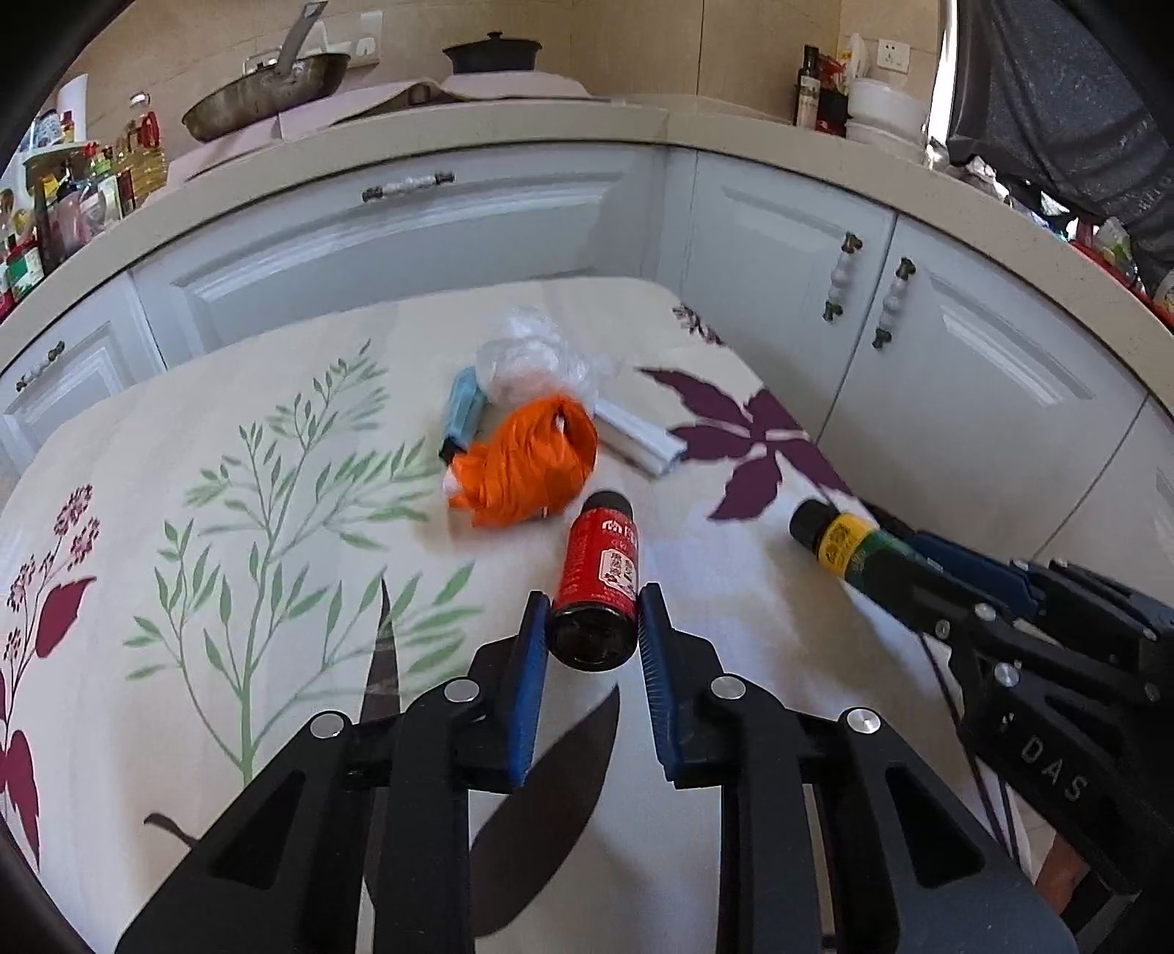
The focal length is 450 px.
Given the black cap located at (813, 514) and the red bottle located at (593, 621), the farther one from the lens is the black cap.
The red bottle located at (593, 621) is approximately 0.020 meters in width.
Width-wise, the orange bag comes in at 0.037 meters.
